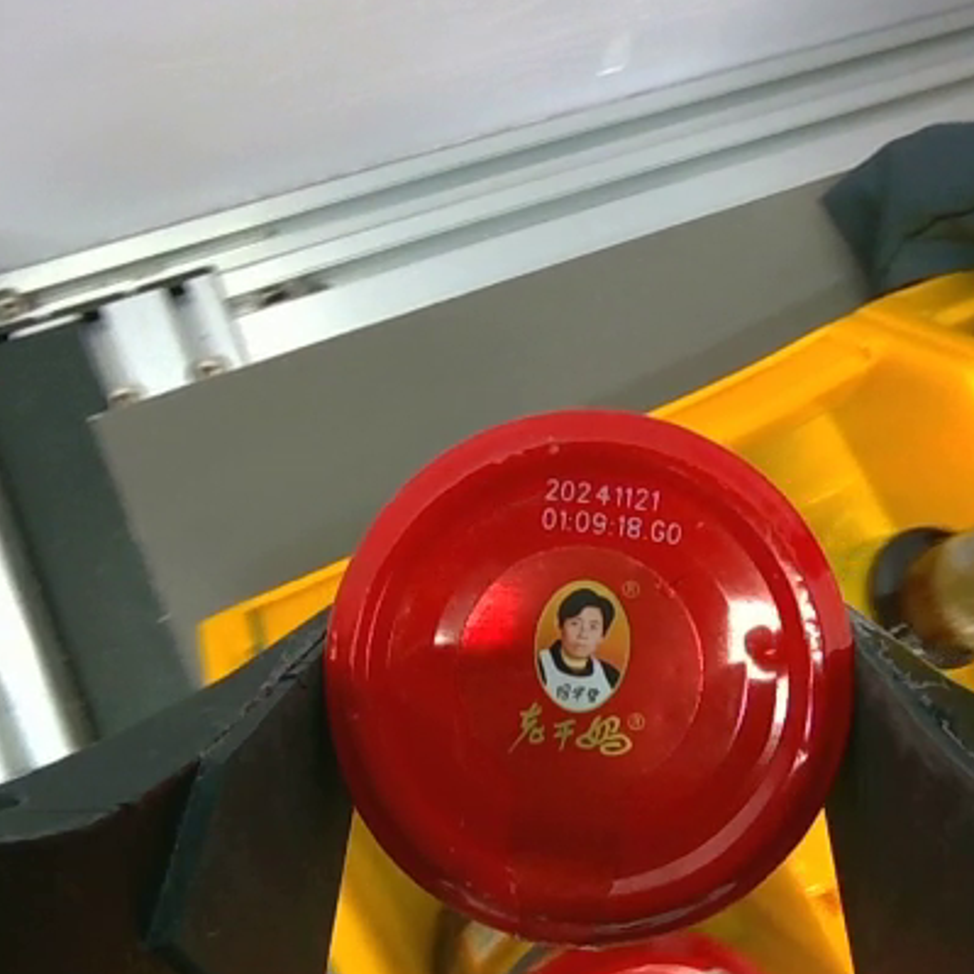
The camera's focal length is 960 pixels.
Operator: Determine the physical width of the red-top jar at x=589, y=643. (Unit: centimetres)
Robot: about 6.4 centimetres
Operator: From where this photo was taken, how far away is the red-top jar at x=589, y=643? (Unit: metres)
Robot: about 0.115 metres
